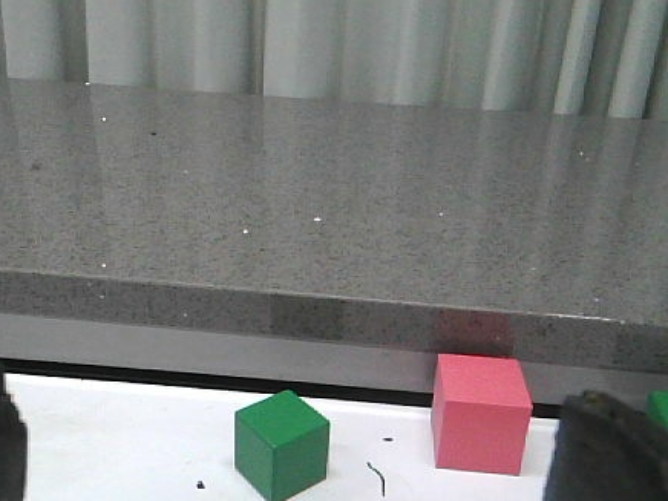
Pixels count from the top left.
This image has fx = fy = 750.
(1) camera to the surface at (6, 169) distance pls
[centimetres]
Solution: 79.0cm.
(2) Range to the surface at (88, 55) in centimetres?
Solution: 116.4cm.
(3) Which lies at a shorter distance from the camera: the surface at (489, 77) or the surface at (415, 347)?
Solution: The surface at (415, 347).
(4) How far into the scene is the surface at (440, 301), counting from the camera in centimetres?
Solution: 57.8cm.
(5) what depth is the surface at (282, 203) at
[centimetres]
Solution: 74.8cm.
(6) Please tell me the depth of the surface at (391, 247) as seen from the camera. [centimetres]
Solution: 66.3cm.
